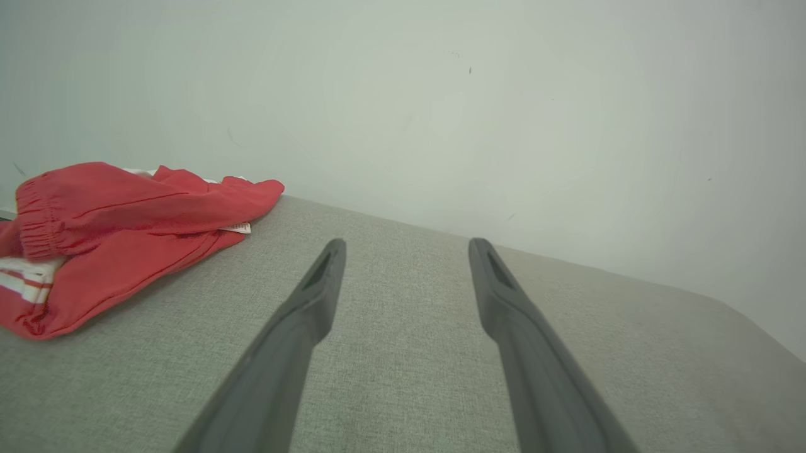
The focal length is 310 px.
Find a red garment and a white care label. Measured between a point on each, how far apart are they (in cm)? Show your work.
Red garment: at (133, 225), depth ≈ 23.2 cm
White care label: at (242, 228), depth ≈ 33.3 cm
Offset across the image ≈ 3.5 cm
Depth offset = 33.3 - 23.2 = 10.1 cm
Distance = sqrt(offset across the image^2 + depth offset^2) = sqrt(3.5^2 + 10.1^2) = 10.7 cm
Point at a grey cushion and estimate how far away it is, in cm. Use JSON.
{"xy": [107, 387], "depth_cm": 17.9}
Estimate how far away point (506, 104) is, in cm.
56.2
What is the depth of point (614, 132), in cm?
58.5
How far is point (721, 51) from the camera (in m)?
0.516
